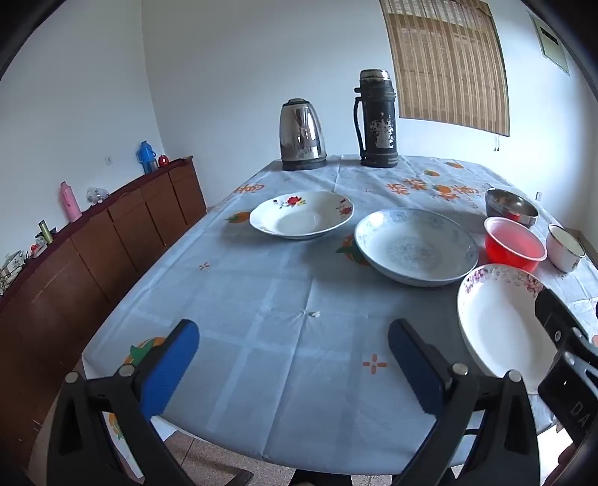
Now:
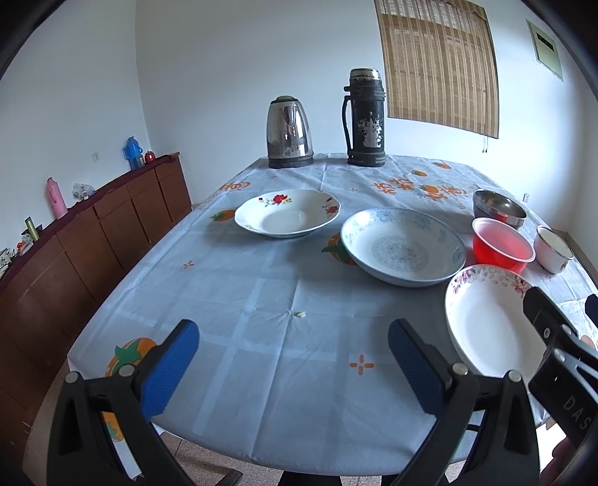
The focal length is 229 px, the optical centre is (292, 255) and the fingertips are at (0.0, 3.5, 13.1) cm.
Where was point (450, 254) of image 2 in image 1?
[463, 254]
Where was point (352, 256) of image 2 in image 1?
[365, 256]
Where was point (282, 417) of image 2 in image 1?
[294, 416]
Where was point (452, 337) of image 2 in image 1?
[464, 337]
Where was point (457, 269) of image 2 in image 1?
[469, 269]
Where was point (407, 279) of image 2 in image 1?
[420, 279]
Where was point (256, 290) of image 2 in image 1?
[271, 291]
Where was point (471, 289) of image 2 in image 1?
[484, 289]
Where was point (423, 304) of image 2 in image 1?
[437, 304]
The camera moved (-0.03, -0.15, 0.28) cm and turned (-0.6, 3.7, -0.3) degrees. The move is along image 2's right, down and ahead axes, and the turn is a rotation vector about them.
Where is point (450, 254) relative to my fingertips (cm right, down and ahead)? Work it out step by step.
Same point in image 1: (463, 254)
Lens distortion: too large to triangulate
Depth ≈ 26.0 cm
Right of the camera ≈ 21.8 cm
Down from the camera ≈ -0.1 cm
Offset = (right, down, depth) − fingertips = (21.8, -0.1, 26.0) − (0.0, 3.5, 13.1) = (21.8, -3.6, 12.9) cm
Would closing now pinch that exact spot? no
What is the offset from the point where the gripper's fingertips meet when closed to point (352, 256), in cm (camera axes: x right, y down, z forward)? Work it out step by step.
Same point in image 1: (365, 256)
Lens distortion: small
With the camera's turn undone = (365, 256) rotated by (0.6, -3.7, 0.3) degrees = (349, 254)
Shift in x = 349 − 352 = -3 px, too small to triangulate
Depth ≈ 25.4 cm
Right of the camera = (x − centre x) × depth ÷ focal length = (352 − 292) × 25.4 ÷ 229 = 6.7 cm
Down from the camera = (y − centre y) × depth ÷ focal length = (256 − 255) × 25.4 ÷ 229 = 0.1 cm
Offset = (right, down, depth) − fingertips = (6.7, 0.1, 25.4) − (0.0, 3.5, 13.1) = (6.7, -3.4, 12.3) cm
Would closing now pinch that exact spot? no
